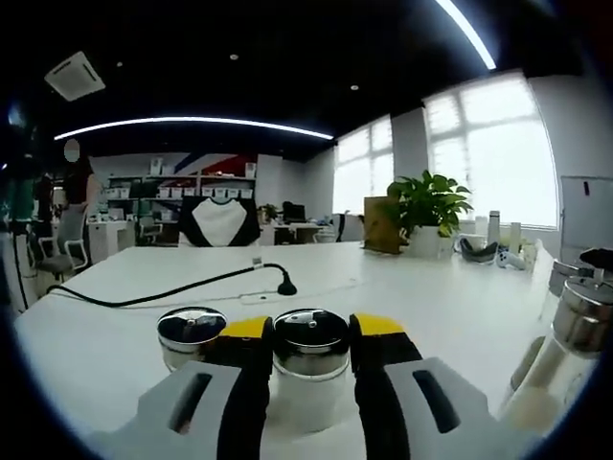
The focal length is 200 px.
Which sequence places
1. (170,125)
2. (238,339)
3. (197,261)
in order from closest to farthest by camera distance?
(238,339) < (197,261) < (170,125)

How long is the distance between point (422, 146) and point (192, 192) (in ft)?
15.616

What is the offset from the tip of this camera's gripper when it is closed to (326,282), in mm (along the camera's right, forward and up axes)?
(33, 334, -76)

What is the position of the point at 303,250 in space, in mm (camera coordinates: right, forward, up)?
(-43, 894, -101)

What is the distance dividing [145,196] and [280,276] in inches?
138.37

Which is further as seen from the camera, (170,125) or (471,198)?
(170,125)

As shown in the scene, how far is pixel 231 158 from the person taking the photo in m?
4.632

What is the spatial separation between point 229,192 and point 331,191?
245.4 centimetres

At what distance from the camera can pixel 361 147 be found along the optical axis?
367.4cm

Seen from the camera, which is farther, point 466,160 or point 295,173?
point 295,173

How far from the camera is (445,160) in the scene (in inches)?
83.84

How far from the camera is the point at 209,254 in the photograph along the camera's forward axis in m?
0.688

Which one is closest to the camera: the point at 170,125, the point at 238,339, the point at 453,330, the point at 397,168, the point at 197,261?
the point at 238,339

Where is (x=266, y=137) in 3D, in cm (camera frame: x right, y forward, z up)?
(-117.8, 470.7, 230.5)

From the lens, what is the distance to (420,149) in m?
2.446

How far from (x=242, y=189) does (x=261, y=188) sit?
1.635ft

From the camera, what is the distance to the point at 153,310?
22.7 centimetres

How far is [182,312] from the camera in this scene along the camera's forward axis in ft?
0.315

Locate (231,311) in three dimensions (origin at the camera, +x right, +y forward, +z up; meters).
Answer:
(-0.127, 0.277, -0.131)

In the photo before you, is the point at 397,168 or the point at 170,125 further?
the point at 170,125

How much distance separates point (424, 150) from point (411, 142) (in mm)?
295

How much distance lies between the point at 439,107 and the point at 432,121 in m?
0.244

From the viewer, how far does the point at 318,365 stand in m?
0.087

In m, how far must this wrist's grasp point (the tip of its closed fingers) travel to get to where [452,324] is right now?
0.253

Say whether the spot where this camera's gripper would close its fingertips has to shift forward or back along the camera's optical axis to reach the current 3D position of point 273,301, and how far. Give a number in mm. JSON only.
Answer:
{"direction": "forward", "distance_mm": 211}

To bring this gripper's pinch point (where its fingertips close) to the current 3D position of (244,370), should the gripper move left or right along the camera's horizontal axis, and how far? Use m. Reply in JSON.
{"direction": "left", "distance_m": 0.022}

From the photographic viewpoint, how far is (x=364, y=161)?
363.2cm
